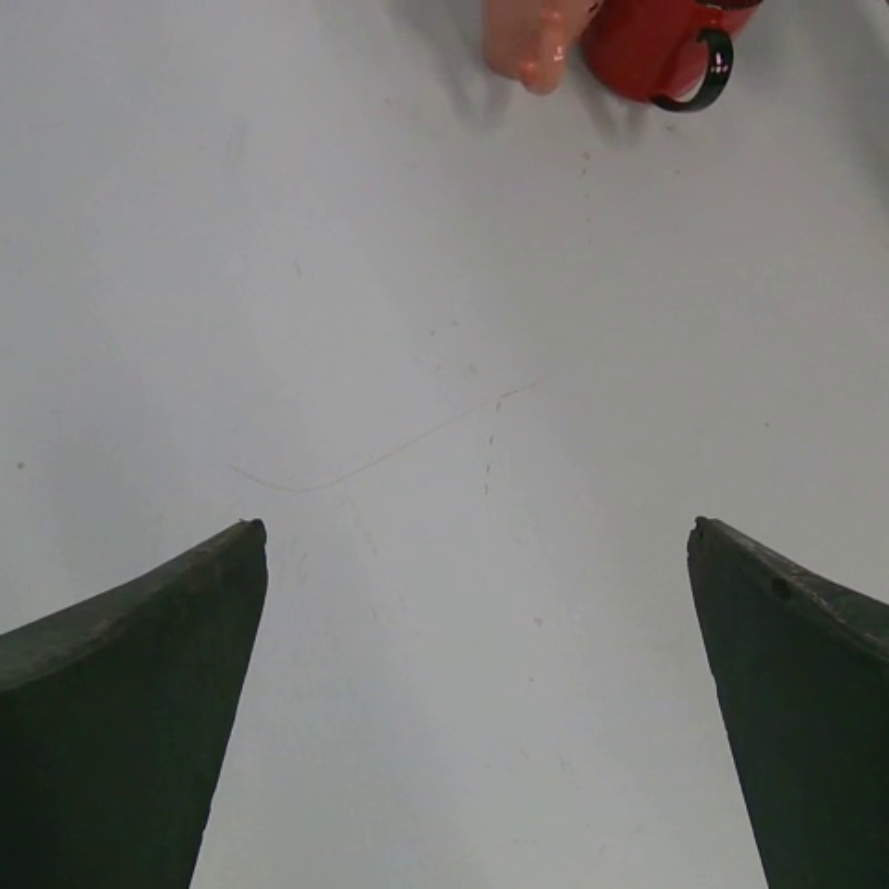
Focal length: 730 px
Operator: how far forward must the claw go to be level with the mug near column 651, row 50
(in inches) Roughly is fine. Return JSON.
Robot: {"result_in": 14}
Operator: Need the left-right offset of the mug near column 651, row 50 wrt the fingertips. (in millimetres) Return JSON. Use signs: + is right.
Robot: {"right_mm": 97}
